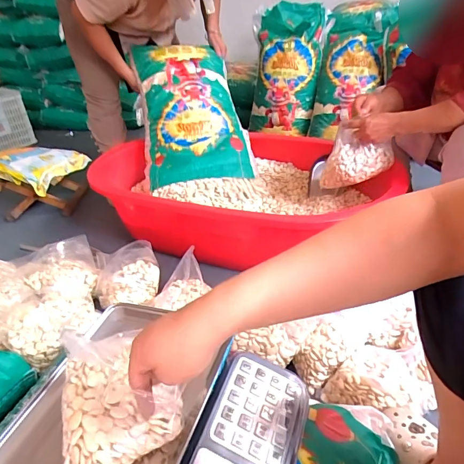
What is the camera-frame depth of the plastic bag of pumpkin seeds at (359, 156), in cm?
103.4
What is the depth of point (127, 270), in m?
0.95
